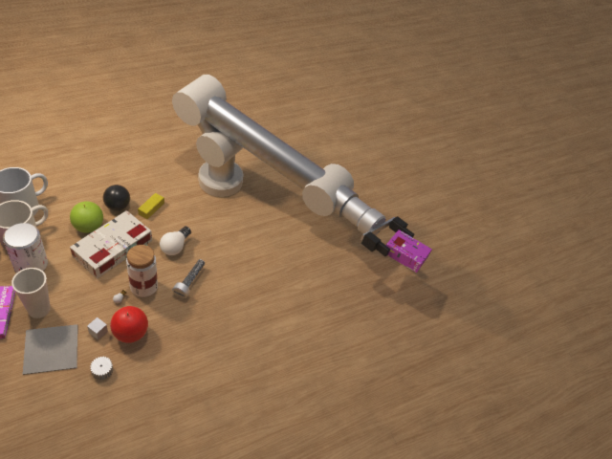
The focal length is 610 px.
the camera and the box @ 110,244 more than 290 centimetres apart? no
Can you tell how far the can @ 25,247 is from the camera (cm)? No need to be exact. 132
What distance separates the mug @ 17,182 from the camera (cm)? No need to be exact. 151
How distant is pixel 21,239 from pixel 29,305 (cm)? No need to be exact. 15
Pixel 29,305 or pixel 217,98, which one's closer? pixel 29,305
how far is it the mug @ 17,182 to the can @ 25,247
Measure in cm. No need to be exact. 27
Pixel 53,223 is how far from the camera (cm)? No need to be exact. 150
